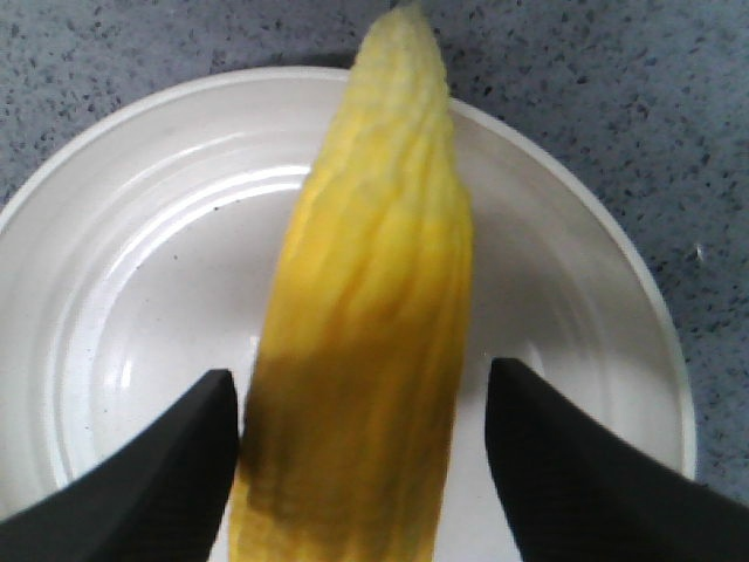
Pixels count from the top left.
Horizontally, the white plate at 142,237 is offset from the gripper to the left.
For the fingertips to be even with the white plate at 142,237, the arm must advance 5.5 cm.
